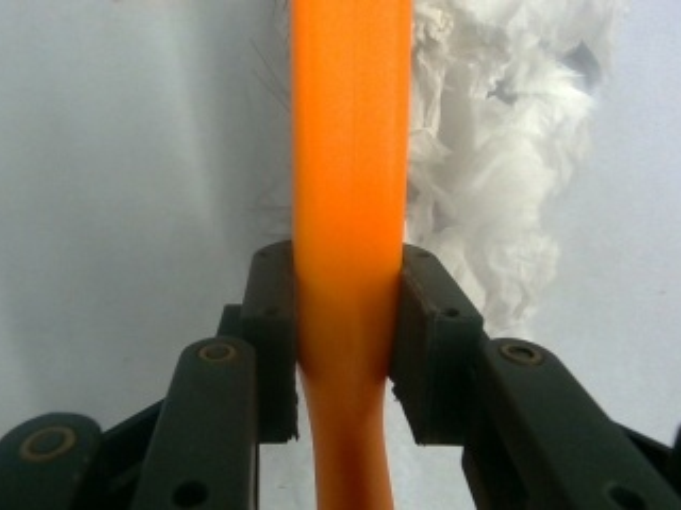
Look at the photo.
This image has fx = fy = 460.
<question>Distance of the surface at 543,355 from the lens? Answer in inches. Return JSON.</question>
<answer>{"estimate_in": 2.9}</answer>
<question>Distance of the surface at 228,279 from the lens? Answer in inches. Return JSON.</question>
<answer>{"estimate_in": 6.0}</answer>
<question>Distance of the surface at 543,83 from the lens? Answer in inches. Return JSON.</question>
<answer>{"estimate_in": 6.4}</answer>
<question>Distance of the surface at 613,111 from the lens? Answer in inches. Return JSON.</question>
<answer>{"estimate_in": 6.8}</answer>
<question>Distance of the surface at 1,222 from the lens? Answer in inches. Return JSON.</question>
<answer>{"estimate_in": 5.5}</answer>
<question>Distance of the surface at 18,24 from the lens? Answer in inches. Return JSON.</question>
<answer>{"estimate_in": 5.3}</answer>
